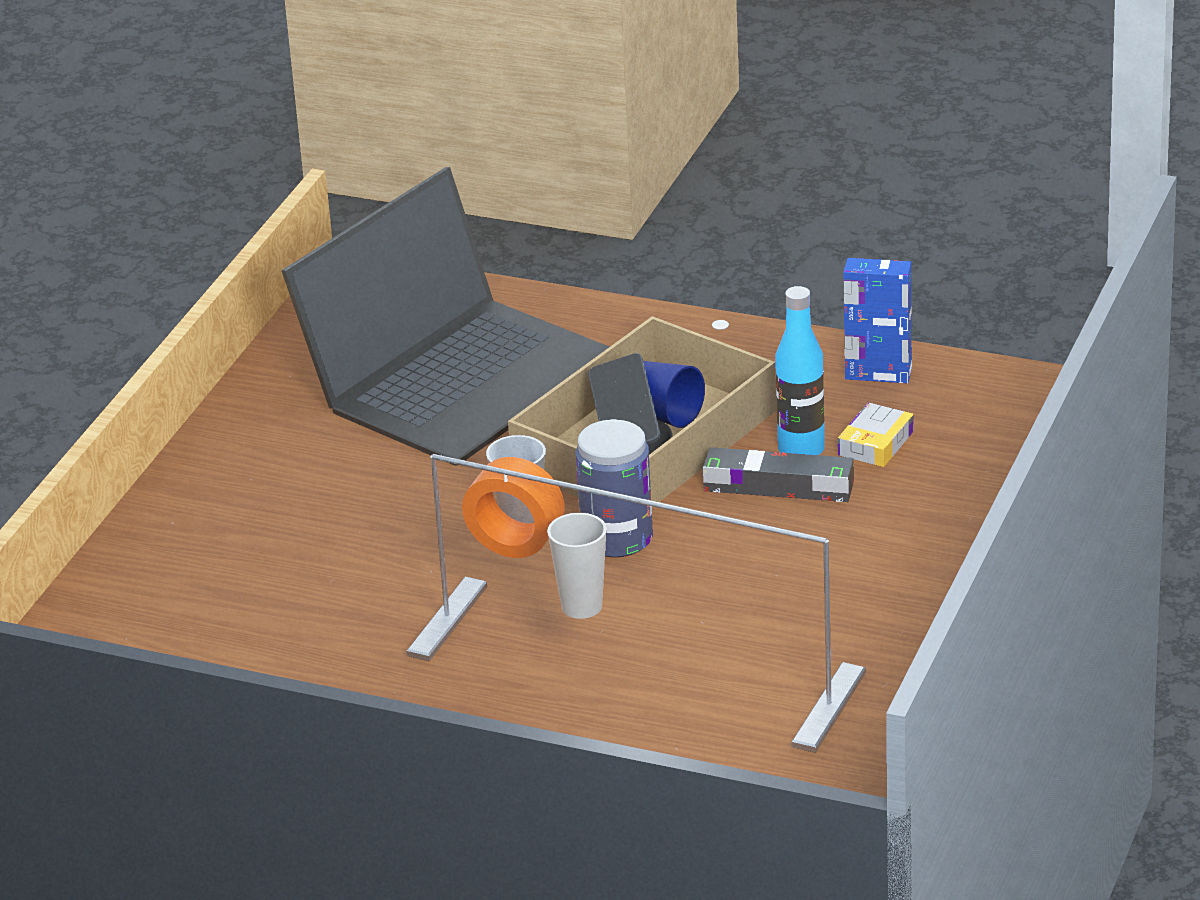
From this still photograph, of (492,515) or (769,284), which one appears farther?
(769,284)

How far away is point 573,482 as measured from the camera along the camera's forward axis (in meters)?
4.84

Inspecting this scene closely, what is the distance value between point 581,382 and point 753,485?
28.8cm

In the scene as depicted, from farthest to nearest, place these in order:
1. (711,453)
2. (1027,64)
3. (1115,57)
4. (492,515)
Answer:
(1027,64) → (1115,57) → (711,453) → (492,515)

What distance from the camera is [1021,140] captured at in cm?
695.3

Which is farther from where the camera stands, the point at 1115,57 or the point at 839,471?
the point at 1115,57

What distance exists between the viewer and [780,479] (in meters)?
4.81

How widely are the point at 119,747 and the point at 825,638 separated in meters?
0.82

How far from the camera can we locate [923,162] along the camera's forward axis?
690.4cm

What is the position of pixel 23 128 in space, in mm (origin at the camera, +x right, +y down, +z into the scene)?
(-1076, -600, 7173)

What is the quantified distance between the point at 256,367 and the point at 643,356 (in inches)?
20.57

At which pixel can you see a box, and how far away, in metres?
[875, 434], 4.880 metres

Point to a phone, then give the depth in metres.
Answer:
(625,394), 4.881 metres

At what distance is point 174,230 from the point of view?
6.83 meters

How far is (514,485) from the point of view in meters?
4.47

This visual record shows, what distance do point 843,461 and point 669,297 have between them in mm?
1780

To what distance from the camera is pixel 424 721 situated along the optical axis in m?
4.21

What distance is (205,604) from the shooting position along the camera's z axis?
4694 millimetres

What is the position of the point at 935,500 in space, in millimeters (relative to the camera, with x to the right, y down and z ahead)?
(419, 63, 4802)
